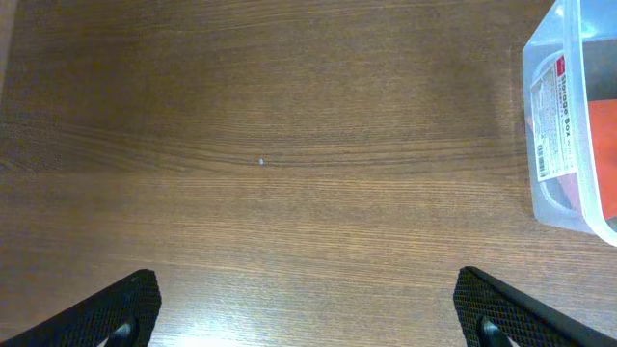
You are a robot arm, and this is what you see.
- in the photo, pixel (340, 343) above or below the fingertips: below
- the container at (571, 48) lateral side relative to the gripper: right
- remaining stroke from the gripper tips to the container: 13.4 cm
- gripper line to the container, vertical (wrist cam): 5.8 cm up
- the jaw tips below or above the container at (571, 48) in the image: below
